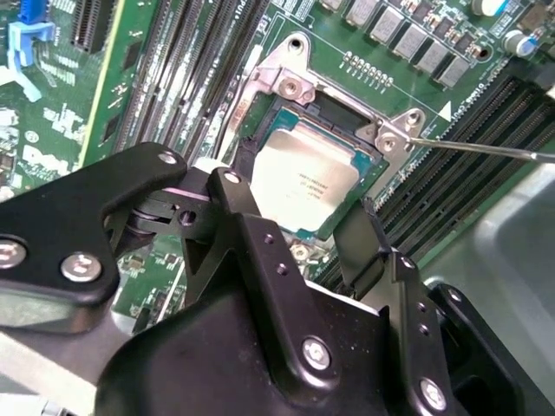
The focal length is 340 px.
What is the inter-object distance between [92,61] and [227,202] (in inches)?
3.32

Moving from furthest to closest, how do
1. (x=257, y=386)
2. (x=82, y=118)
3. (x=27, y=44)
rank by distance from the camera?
(x=82, y=118)
(x=27, y=44)
(x=257, y=386)

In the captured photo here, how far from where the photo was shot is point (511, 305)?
140 mm

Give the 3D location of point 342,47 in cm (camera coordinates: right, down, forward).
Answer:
(2.4, -5.8, 12.5)

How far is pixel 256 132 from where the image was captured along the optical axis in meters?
0.142

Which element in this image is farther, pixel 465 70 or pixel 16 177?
pixel 16 177

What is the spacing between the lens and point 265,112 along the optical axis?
0.453 ft

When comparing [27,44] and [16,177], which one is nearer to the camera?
[27,44]

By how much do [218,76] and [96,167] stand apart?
0.212 feet

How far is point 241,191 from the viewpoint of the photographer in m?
0.105

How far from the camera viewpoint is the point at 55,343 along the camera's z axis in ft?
0.187

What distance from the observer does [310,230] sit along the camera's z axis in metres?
0.165

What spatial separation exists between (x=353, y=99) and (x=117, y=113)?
0.295ft

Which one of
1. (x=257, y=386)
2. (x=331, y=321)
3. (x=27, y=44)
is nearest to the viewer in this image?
(x=257, y=386)

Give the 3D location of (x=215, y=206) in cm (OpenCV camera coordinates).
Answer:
(-1.8, 0.0, 10.4)

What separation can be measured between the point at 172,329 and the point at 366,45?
0.115 meters

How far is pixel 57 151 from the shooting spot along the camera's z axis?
0.151 metres

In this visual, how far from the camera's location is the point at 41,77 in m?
0.133

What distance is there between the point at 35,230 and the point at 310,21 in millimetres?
107

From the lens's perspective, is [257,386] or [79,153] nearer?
[257,386]

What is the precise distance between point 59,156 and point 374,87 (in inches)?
5.47

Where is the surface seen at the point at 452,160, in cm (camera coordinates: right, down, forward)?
(7.7, -2.0, 14.9)

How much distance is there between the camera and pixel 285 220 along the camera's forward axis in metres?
0.162
